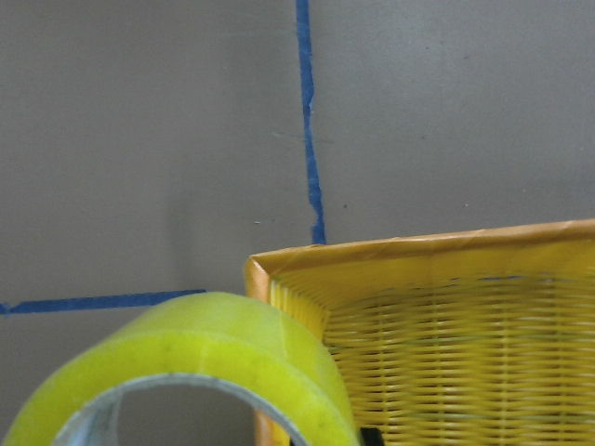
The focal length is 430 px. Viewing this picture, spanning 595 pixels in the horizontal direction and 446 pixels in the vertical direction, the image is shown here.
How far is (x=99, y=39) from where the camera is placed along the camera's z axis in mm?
373

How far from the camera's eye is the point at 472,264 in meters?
0.260

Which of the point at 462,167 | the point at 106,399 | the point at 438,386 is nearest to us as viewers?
the point at 106,399

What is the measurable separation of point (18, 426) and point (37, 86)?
366 millimetres

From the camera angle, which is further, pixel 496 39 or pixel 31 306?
pixel 31 306

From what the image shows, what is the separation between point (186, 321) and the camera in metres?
0.115

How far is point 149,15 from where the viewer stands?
366 mm

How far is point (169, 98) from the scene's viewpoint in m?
0.354

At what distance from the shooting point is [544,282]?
274mm

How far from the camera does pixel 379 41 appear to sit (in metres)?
0.324

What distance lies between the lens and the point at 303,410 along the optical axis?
0.106m

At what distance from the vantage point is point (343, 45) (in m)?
0.329

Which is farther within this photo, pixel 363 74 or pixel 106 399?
pixel 363 74

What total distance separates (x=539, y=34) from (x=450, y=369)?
0.240 metres

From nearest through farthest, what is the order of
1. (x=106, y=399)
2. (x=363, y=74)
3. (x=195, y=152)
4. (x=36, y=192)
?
(x=106, y=399)
(x=363, y=74)
(x=195, y=152)
(x=36, y=192)

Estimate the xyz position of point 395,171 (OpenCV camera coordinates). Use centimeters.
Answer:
(7.0, -3.6, 31.2)

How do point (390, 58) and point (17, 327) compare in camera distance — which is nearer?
point (390, 58)

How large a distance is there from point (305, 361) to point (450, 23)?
291 millimetres

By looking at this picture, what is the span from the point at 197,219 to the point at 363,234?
0.130 meters

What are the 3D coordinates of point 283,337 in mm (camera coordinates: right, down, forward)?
(-5, 34, 126)

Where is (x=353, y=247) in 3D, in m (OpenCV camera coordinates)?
(0.031, 0.015, 0.243)

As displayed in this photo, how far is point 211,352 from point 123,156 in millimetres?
293

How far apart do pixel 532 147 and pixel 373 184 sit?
110 millimetres
